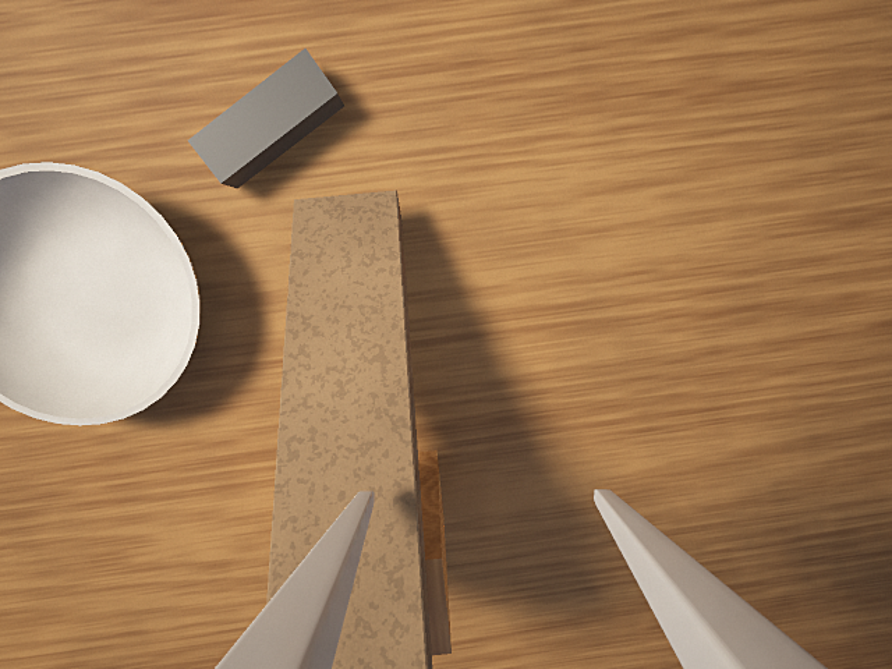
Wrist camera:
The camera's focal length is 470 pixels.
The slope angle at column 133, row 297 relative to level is 0°.
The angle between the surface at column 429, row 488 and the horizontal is 90°.
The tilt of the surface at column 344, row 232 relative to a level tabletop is 37°.
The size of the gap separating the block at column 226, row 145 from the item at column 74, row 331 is 2.6 centimeters.
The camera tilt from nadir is 10°.
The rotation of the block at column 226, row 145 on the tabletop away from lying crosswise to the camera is 36°.
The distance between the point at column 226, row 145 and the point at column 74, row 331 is 11.2 centimeters.
